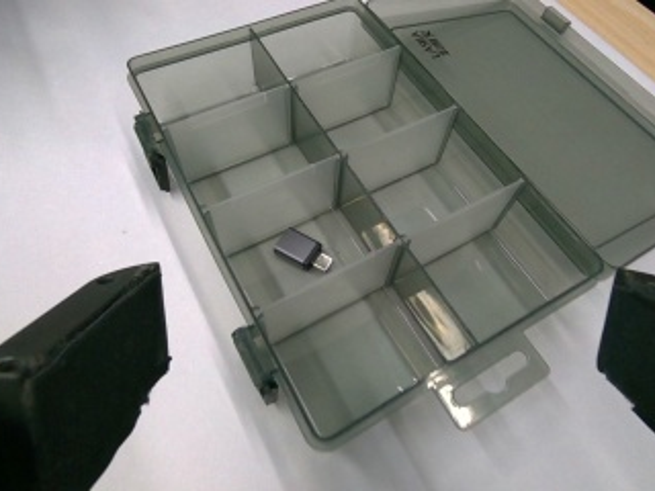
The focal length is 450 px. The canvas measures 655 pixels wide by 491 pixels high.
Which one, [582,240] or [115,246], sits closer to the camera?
[582,240]

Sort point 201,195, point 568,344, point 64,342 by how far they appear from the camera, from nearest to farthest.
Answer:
point 64,342, point 568,344, point 201,195

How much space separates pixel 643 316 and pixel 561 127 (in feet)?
0.712

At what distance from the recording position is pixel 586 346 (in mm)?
199

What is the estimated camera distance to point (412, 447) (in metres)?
0.177

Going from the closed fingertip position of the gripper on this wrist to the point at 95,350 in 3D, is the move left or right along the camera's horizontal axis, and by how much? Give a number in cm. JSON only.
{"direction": "left", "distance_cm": 4.2}

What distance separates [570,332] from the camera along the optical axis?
0.201 m

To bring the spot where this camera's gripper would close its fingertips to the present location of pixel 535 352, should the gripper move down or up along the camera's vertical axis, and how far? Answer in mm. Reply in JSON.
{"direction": "down", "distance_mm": 33}

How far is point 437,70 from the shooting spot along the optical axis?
27.8 centimetres

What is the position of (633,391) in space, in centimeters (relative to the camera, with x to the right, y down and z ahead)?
(5.6, 2.7, 8.0)

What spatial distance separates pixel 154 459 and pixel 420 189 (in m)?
0.173

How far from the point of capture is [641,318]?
7.6 centimetres

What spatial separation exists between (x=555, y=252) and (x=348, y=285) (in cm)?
11.2

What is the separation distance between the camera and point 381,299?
20.4 centimetres

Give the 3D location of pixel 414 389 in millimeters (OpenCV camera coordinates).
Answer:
(29, 49, 149)

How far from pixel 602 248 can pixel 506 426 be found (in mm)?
105

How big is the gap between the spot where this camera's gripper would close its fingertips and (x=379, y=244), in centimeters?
8.5

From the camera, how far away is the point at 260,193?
7.27 inches

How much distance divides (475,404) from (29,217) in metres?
0.221

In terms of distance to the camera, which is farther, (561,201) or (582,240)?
(561,201)

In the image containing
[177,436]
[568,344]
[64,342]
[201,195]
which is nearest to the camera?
[64,342]

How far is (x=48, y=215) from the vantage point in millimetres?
222

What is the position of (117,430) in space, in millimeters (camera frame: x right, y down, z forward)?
(-31, 27, 66)

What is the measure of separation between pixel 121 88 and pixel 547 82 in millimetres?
261

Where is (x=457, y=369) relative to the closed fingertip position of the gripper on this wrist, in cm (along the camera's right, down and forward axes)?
(3.5, 3.7, 4.4)

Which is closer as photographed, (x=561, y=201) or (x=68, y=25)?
(x=561, y=201)

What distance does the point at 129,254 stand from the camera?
0.700ft
